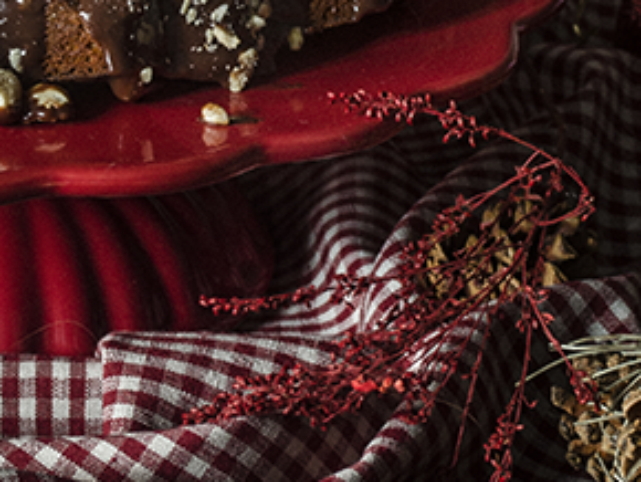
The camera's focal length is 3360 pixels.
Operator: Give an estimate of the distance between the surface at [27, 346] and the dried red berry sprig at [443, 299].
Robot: Roughly 10.9 centimetres.
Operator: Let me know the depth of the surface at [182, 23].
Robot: Its depth is about 83.1 centimetres.
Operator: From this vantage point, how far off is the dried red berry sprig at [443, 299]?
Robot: I'd say 84.5 centimetres.
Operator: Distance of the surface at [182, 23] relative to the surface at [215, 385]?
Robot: Best guess: 9.1 centimetres.
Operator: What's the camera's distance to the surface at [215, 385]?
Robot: Roughly 83.7 centimetres.
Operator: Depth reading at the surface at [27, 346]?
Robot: Estimated at 86.5 centimetres.
